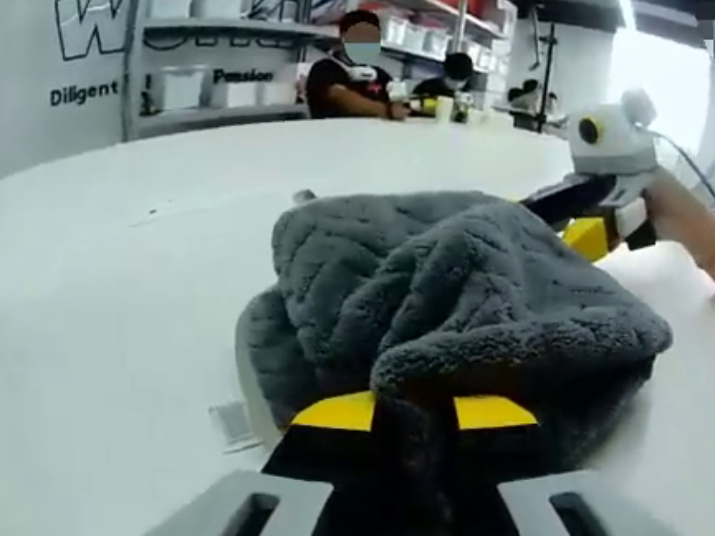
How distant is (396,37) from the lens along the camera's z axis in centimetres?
258.4

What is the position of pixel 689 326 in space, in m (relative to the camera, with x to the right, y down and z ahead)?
(0.285, 0.062, 0.201)

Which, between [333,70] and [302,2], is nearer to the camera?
[333,70]

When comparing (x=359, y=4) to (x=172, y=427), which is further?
(x=359, y=4)

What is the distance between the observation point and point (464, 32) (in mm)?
3649

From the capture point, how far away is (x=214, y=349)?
0.188 metres

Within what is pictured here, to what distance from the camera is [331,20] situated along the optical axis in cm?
257.2

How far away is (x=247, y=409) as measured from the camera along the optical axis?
154mm

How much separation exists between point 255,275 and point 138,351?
109mm

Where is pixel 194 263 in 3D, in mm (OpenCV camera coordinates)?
(-134, -1, 266)

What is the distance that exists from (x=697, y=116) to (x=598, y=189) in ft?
18.924

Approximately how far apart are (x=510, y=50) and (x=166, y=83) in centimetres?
503.8

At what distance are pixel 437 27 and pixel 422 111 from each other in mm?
3097

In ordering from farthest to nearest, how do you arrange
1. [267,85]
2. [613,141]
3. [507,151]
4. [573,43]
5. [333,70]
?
[573,43]
[267,85]
[333,70]
[507,151]
[613,141]

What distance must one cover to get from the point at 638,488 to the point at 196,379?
228mm

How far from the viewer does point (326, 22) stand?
2.575 metres

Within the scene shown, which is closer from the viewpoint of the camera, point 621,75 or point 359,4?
point 359,4

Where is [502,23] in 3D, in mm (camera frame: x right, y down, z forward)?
(1990, -3546, 3874)

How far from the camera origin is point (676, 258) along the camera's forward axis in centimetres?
32.7

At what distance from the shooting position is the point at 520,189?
53.0 centimetres

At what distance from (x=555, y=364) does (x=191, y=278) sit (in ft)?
0.797

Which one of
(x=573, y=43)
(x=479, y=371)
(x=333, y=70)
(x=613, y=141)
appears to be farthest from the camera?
(x=573, y=43)

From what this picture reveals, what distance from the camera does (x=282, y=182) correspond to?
18.18 inches
